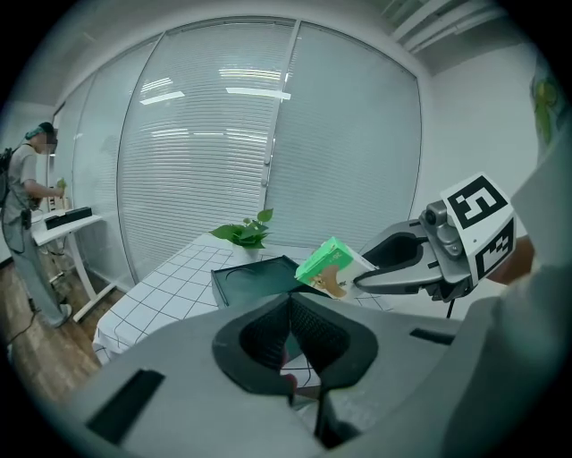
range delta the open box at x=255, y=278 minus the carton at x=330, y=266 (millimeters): 194
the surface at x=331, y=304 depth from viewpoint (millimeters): 84
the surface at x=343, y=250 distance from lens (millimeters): 137
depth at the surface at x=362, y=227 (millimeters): 815
